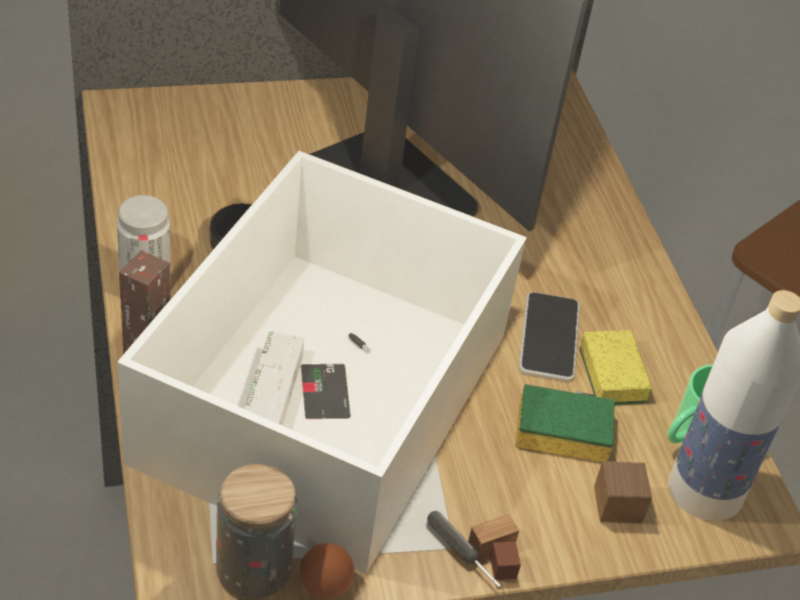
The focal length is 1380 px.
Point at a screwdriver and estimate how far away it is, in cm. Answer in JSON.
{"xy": [455, 540], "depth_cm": 148.4}
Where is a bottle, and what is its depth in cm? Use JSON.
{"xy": [739, 412], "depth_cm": 143.4}
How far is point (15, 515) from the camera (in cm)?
258.8
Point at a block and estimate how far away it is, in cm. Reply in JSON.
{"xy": [493, 534], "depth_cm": 148.2}
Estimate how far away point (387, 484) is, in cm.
138.5
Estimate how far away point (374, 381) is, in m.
1.652
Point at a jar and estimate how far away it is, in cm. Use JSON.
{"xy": [255, 531], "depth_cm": 134.2}
